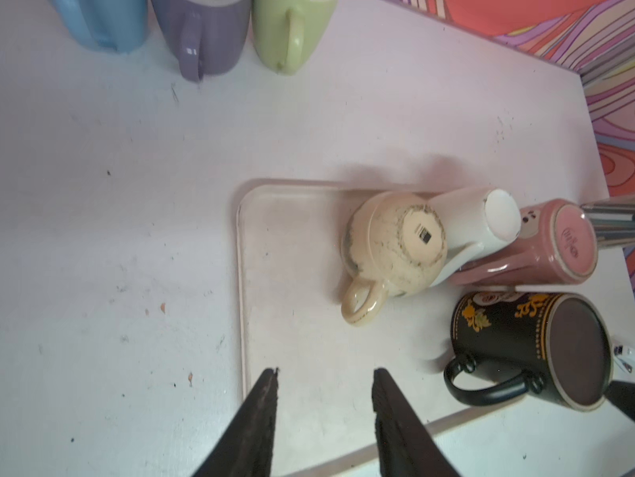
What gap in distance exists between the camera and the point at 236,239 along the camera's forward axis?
0.892 feet

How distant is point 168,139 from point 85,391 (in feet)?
0.698

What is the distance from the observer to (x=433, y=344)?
1.076ft

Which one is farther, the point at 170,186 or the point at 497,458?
the point at 497,458

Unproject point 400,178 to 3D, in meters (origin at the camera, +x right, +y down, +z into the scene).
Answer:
(0.113, -0.076, 0.355)

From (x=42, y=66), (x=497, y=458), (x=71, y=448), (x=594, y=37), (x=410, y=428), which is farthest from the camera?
(x=594, y=37)

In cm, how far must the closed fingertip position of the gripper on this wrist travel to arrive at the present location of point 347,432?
22.9

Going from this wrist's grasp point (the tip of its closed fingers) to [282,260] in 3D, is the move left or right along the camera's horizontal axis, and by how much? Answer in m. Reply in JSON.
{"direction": "left", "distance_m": 0.038}

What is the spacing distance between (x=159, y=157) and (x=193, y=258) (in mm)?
97

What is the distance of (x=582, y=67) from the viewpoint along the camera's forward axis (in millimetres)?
592

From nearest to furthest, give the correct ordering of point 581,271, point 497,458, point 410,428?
point 410,428 → point 581,271 → point 497,458

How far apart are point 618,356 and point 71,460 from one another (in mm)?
728

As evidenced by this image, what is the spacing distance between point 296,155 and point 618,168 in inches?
29.14

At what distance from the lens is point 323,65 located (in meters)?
0.344

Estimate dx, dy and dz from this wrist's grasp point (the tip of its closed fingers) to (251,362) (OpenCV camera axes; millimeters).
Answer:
(-64, 60, 162)

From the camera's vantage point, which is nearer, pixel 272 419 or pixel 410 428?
pixel 410 428

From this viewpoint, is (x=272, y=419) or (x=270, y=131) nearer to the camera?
(x=272, y=419)

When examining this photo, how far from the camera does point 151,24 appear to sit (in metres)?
0.278

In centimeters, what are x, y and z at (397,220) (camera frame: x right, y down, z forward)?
(7.1, -1.5, 23.3)

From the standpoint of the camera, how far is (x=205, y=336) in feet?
0.819

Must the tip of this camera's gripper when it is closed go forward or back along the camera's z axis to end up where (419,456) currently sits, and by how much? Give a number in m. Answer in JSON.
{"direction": "back", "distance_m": 0.036}

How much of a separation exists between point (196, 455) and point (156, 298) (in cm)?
13.0

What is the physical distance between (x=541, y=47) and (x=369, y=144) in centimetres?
51.6

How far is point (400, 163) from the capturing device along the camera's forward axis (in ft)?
1.180

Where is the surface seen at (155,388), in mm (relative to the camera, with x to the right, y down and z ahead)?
(-137, 118, 231)

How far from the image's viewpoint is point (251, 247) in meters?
0.274

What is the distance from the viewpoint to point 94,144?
9.64 inches
